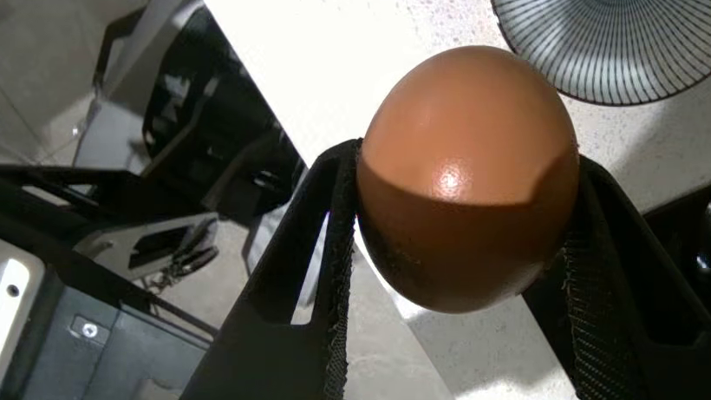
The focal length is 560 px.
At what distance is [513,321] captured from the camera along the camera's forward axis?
46.5 cm

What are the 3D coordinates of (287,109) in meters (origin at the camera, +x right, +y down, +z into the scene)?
(-0.052, -0.071, 0.445)

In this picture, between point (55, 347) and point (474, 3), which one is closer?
point (474, 3)

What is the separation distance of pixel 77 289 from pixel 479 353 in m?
0.34

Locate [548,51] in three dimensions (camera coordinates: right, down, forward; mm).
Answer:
(134, -102, 374)

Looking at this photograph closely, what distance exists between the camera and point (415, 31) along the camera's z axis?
1.330ft

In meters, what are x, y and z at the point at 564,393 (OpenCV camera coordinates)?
(0.185, 0.171, 0.480)

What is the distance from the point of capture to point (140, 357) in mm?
470

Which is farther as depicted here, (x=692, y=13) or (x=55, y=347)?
(x=55, y=347)

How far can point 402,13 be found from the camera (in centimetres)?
40.2

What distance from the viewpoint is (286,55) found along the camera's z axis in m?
0.43

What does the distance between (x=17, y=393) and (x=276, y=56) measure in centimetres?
35.0

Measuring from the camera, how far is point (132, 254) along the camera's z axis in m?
0.70

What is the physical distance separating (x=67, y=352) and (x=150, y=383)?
0.239ft

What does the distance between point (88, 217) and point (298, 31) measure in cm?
38.3

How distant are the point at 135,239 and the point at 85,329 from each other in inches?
9.20

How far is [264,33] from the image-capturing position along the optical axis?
0.43 m

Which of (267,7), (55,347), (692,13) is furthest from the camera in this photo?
(55,347)

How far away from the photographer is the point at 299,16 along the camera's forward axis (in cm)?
41.8

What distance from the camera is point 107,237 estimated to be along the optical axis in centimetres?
62.8

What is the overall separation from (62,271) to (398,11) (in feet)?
1.12

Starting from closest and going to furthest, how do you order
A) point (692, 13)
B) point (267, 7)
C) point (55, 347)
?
point (692, 13) < point (267, 7) < point (55, 347)
